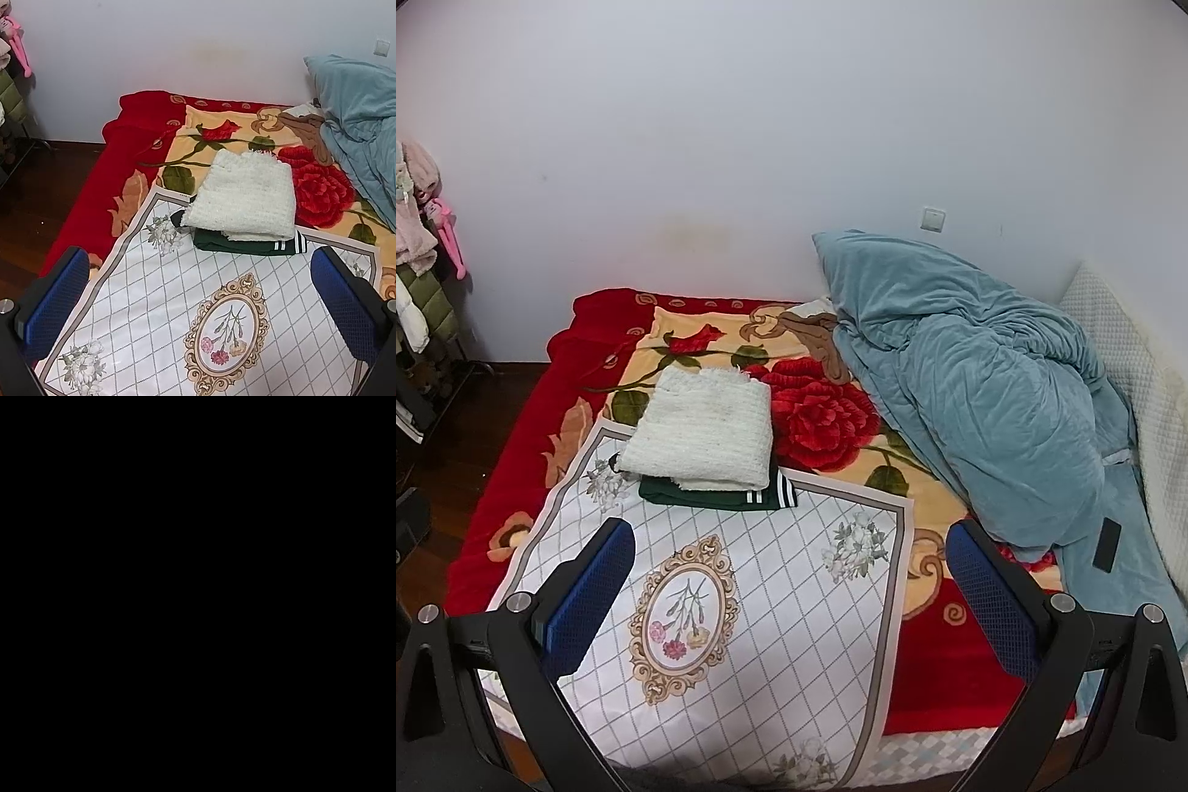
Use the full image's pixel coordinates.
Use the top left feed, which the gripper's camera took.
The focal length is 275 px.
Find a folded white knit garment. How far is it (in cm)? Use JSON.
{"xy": [245, 198], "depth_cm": 69.5}
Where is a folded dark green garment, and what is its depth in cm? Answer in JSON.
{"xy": [241, 245], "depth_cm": 71.1}
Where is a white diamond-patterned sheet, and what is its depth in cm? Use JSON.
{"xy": [196, 334], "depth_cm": 55.4}
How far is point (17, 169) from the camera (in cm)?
155.2
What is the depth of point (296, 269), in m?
0.661
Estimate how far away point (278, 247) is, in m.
0.694
